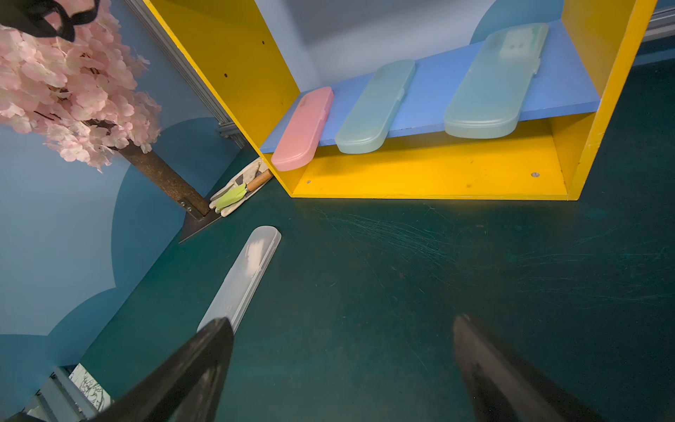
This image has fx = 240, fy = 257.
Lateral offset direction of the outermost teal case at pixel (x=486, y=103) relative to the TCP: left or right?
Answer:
right
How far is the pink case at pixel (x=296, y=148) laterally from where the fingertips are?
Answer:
75 millimetres to the left
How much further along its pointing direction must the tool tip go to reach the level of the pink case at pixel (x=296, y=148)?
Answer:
320 millimetres
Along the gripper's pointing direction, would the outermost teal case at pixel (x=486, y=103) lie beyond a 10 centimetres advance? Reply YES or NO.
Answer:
YES
